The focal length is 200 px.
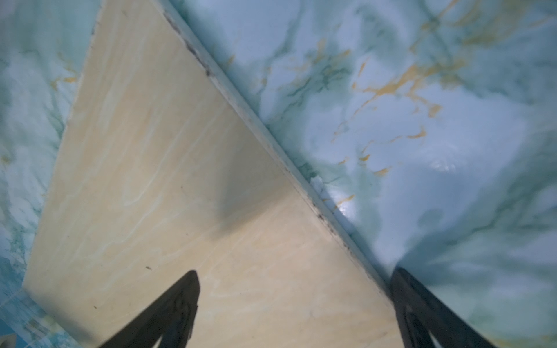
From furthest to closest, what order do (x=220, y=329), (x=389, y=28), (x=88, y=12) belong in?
(x=220, y=329), (x=88, y=12), (x=389, y=28)

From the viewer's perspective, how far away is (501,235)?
0.073 meters

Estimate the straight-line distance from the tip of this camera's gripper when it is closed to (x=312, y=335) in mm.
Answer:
49

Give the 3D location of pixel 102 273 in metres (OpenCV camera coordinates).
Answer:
(-0.158, 0.081, 0.164)

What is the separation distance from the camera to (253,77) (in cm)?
7.7

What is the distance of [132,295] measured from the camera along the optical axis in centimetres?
16.2

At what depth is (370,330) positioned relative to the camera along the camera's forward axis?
10.3 centimetres

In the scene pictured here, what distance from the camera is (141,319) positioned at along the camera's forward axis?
6.6 cm

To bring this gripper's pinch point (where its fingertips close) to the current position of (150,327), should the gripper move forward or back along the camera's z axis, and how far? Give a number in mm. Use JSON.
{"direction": "back", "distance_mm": 27}

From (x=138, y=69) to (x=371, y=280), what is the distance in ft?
0.457

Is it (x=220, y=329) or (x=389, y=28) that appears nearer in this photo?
(x=389, y=28)

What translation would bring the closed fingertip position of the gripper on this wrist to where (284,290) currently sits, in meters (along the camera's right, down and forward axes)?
(-0.004, 0.013, 0.015)

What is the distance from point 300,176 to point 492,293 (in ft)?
0.300

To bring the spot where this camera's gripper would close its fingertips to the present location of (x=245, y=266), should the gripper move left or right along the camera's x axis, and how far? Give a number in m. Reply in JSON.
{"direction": "left", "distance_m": 0.026}

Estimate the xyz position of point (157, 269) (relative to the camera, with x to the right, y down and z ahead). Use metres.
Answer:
(-0.094, 0.066, 0.139)

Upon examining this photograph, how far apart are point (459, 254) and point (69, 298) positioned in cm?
33.6

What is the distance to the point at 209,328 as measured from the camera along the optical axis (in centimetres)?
14.6

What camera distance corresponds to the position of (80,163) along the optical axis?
0.122m

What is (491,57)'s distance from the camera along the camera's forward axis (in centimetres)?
5.8

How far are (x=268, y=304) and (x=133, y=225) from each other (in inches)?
3.96

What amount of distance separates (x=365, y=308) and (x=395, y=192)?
6.1cm

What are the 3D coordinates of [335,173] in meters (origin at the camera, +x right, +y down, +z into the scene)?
(0.019, 0.001, 0.081)

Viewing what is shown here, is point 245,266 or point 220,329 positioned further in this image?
point 220,329

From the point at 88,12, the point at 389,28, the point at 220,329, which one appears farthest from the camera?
the point at 220,329

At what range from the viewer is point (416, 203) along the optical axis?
0.253 ft

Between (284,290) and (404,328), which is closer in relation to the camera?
(404,328)
